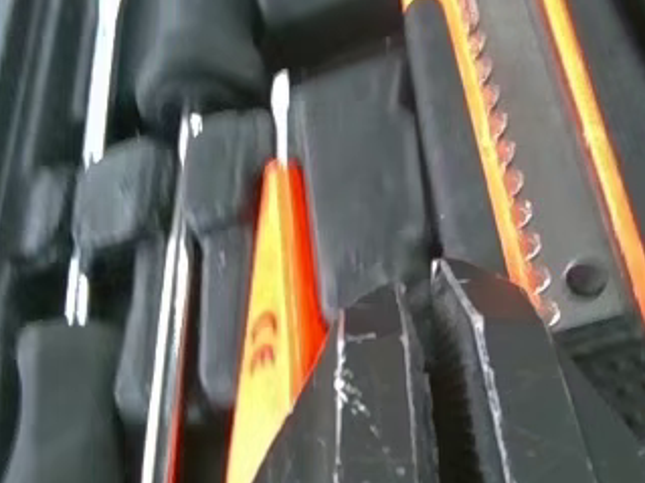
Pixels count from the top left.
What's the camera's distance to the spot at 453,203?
105 millimeters.
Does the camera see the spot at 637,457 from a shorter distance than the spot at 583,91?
Yes.
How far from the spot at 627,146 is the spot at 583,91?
10 millimeters.
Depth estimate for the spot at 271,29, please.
144 millimeters.
